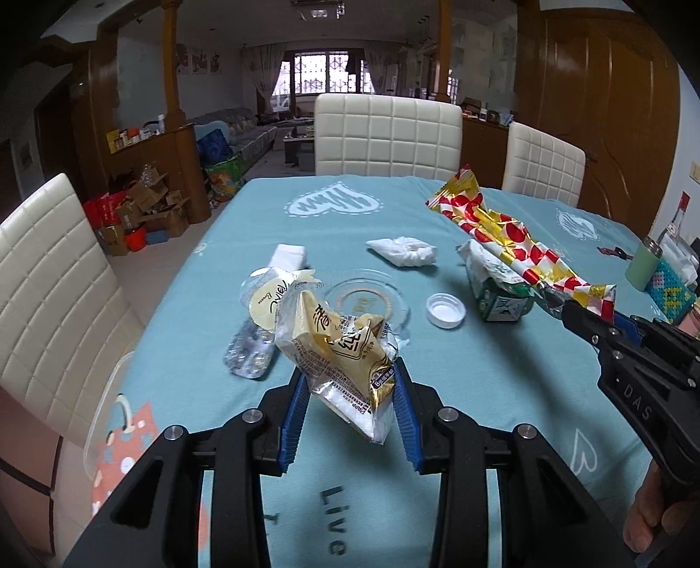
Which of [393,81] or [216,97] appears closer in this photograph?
[216,97]

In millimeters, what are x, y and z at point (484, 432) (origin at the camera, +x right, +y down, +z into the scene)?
(42, 43, 69)

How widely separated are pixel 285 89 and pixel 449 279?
5974 mm

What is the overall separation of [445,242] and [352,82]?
5.818 m

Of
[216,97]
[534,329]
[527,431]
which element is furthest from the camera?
[216,97]

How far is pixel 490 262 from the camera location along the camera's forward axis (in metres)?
0.274

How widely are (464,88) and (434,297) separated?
2593 mm

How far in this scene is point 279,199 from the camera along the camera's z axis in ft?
1.524

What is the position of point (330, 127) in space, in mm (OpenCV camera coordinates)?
(-51, -428, 580)

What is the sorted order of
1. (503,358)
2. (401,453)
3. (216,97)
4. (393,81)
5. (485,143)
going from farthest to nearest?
(393,81) > (216,97) > (485,143) > (503,358) > (401,453)

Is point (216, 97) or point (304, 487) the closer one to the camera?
point (304, 487)

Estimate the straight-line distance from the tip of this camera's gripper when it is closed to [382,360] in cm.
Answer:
2.6

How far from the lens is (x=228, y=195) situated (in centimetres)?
227.0

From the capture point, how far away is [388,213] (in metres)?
0.426

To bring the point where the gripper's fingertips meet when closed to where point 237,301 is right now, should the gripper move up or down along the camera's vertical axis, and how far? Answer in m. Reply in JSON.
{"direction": "up", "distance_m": 0.030}

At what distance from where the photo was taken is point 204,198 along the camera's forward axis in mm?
1978

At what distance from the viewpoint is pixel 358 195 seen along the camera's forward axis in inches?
18.85

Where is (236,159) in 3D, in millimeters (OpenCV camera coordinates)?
(-1112, -1351, 2220)

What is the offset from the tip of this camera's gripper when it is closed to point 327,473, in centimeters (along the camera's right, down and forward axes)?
(-1.6, 8.4, 2.3)

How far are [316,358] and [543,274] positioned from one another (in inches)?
6.69

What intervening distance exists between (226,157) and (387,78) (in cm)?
392.3

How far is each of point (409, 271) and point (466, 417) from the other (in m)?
0.252

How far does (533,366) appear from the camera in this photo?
21.3 cm

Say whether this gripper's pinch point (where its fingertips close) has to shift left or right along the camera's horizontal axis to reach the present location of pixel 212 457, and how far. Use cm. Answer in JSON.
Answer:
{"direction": "left", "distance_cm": 4.0}

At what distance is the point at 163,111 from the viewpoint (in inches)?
59.14

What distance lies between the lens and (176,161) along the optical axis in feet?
5.251

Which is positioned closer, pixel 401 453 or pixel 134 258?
pixel 401 453
